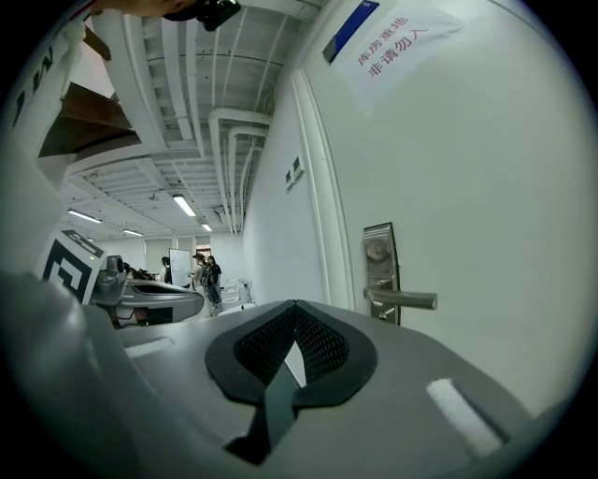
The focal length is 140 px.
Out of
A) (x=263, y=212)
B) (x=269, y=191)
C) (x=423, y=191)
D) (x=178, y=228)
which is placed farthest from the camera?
(x=178, y=228)

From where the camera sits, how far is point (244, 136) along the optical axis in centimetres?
118.8

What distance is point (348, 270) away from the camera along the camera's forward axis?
35.6 cm

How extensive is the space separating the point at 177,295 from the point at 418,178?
0.390 metres

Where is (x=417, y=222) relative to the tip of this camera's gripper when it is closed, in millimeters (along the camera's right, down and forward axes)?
(203, -77, 87)

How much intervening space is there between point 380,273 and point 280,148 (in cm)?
85.5

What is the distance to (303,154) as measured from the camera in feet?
1.741

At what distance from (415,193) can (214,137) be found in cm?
152.0

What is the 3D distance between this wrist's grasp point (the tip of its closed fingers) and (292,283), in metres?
0.660

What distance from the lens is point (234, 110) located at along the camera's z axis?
835 millimetres

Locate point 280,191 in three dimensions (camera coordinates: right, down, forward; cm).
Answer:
(-11.1, -27.2, 82.6)

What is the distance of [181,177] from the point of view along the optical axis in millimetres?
1672

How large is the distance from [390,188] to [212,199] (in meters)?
3.040

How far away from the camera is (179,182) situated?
1.961 metres

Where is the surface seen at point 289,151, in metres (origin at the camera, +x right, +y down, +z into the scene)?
(-0.051, -0.443, 0.667)

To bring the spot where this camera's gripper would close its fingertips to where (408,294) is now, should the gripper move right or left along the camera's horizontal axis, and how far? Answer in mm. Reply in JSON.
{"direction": "right", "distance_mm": 166}

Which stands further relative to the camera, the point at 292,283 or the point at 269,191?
the point at 269,191

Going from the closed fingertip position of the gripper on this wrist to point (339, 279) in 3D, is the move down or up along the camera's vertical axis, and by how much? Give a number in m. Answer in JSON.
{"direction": "down", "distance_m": 0.067}

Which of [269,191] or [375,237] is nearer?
[375,237]

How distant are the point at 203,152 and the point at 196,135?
0.245 metres

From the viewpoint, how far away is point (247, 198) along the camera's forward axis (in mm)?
2527

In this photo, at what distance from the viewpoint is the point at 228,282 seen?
315.0cm

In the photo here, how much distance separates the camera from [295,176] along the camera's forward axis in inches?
23.60

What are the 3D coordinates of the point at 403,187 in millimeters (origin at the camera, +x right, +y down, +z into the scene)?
(184, -86, 210)

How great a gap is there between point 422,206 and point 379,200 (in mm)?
87

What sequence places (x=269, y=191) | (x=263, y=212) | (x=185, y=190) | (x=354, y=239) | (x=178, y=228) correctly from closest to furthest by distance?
(x=354, y=239)
(x=269, y=191)
(x=263, y=212)
(x=185, y=190)
(x=178, y=228)

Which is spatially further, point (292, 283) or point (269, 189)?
point (269, 189)
